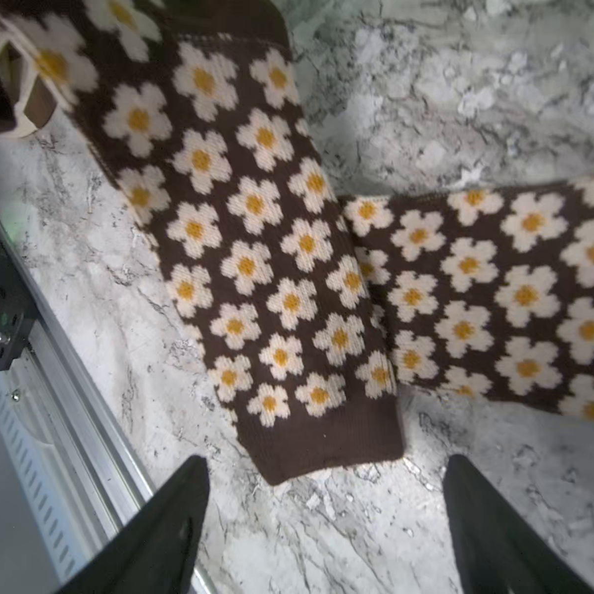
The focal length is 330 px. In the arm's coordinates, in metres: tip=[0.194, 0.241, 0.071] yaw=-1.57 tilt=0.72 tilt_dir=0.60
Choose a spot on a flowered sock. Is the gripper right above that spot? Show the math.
Flowered sock: at (561, 298)
Going straight down, the gripper lands at: (382, 428)
Error right in the picture ≈ 0.066 m
Error up in the picture ≈ 0.050 m
Picture right, in the arm's axes = (cos(yaw), sin(yaw)) = (cos(-1.57), sin(-1.57)) = (0.001, -1.000)
Picture up, in the arm's axes = (-sin(yaw), cos(yaw)) = (1.000, 0.001)
Move = error right × picture right + error up × picture up = 0.066 × (0.001, -1.000) + 0.050 × (1.000, 0.001) = (0.050, -0.066) m
Goal = tip + move = (0.194, 0.241) + (0.050, -0.066) = (0.244, 0.175) m
Length of the move = √(0.050² + (-0.066)²) = 0.083 m
Lined up (within 0.02 m)? 0.083 ≥ 0.02, so no
